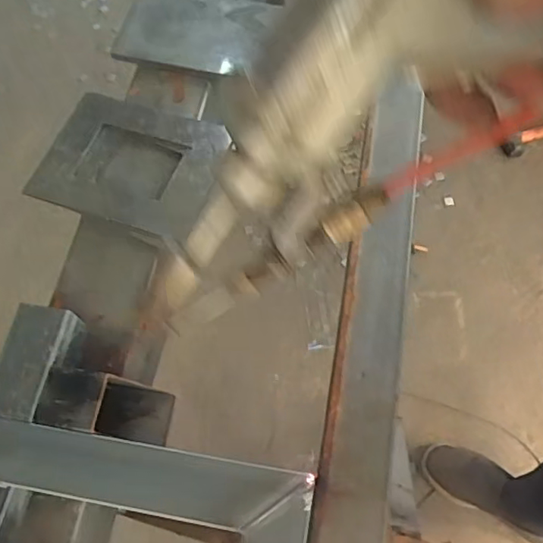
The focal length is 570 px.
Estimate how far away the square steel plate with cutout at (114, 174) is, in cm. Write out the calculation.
Edges: (55, 138), (209, 187)
True size ≈ 14.3 cm
Size in the image = √((209 - 55)² + (187 - 138)²) = 162 px
Distance from the camera = focal length · true size / size in the image = 570 · 14.3 / 162 = 50.3 cm
